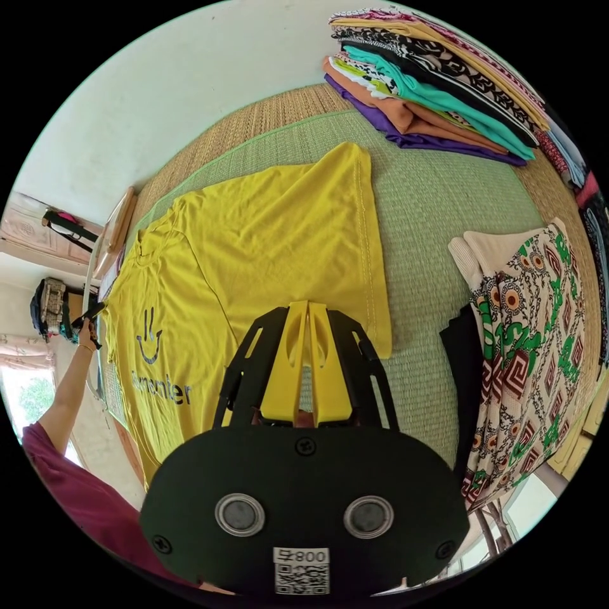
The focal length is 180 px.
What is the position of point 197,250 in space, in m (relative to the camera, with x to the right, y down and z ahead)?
(-0.171, -0.094, 0.248)

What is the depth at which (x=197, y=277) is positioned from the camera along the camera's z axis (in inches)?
9.52

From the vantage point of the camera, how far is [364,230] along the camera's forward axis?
0.17m

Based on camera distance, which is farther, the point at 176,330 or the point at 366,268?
the point at 176,330

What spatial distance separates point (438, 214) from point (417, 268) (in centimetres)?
7.6

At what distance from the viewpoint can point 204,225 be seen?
25.3cm

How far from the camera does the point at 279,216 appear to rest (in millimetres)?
207

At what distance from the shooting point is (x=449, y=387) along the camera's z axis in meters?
0.13

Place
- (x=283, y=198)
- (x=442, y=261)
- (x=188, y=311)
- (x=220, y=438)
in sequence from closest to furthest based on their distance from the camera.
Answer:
(x=220, y=438), (x=442, y=261), (x=283, y=198), (x=188, y=311)

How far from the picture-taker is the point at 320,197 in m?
0.19

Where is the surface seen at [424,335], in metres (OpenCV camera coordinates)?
(0.115, 0.026, 0.145)

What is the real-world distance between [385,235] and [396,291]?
61mm

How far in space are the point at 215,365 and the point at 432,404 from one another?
0.26 m

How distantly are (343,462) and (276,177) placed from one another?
0.991ft

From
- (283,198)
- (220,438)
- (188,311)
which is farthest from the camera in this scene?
(188,311)

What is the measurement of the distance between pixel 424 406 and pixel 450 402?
29 millimetres

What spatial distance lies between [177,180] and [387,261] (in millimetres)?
541

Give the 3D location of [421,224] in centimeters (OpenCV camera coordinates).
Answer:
(12.7, -9.0, 15.5)

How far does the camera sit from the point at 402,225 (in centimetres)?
16.1

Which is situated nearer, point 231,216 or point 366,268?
point 366,268

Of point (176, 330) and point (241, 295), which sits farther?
point (176, 330)

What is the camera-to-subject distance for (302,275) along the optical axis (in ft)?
0.62

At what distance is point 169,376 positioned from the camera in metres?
0.25
